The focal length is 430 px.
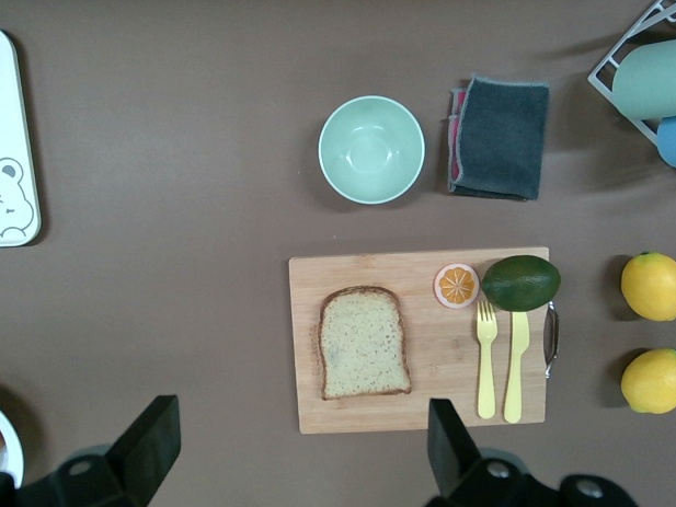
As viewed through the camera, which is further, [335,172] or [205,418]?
[205,418]

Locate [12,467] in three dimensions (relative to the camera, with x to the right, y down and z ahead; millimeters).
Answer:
(-429, 282, 551)

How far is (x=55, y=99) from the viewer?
1.720ft

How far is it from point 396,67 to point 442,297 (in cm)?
29.1

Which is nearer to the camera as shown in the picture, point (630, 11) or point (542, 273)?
point (542, 273)

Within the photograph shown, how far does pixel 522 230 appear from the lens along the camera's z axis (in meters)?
0.543

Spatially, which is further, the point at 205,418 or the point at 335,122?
the point at 205,418

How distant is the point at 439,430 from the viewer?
129mm

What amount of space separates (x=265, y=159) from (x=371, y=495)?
482 mm

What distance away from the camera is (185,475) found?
587 mm

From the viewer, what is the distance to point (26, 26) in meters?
0.514

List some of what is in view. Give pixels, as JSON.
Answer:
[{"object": "wooden cutting board", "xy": [421, 412]}]

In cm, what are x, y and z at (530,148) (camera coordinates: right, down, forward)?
(23.4, -12.8, 51.4)

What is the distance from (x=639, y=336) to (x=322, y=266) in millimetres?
432

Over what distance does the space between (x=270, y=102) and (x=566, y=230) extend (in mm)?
410

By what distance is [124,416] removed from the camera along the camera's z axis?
0.576m

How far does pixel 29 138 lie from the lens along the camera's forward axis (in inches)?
20.86

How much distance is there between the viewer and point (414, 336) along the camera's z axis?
548 millimetres
